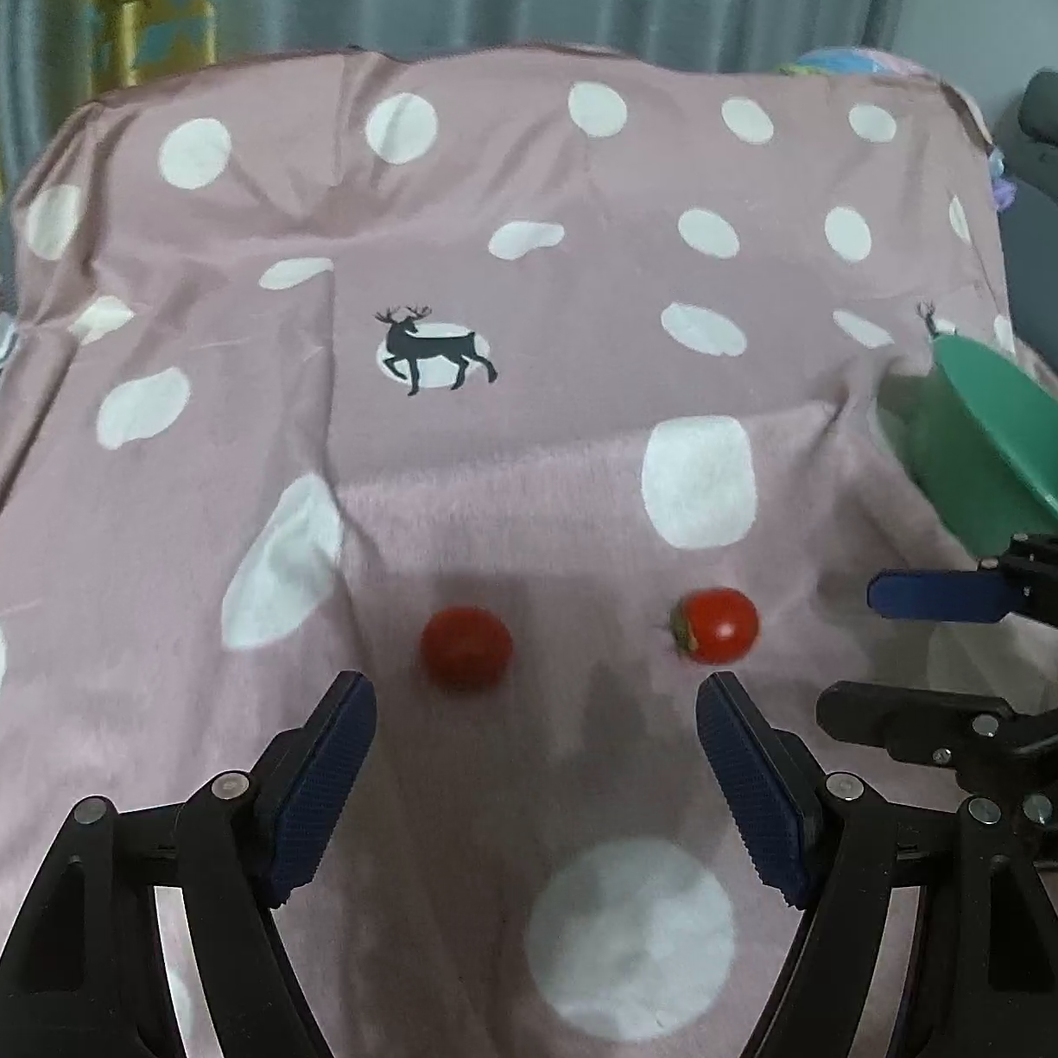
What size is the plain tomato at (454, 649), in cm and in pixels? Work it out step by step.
Real size ≈ 3.1 cm
Edges: (419, 649), (513, 649)
Apparent size = 513 − 419 = 94 px
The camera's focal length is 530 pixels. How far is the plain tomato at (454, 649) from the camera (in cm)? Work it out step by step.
Distance from the camera = focal length × real size / apparent size = 530 × 3.1 / 94 = 17.5 cm
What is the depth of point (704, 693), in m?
0.11
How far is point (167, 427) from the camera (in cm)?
23.8
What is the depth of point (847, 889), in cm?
4.9
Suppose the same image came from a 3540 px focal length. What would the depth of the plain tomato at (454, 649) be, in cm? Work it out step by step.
Distance from the camera = focal length × real size / apparent size = 3540 × 3.1 / 94 = 116.7 cm
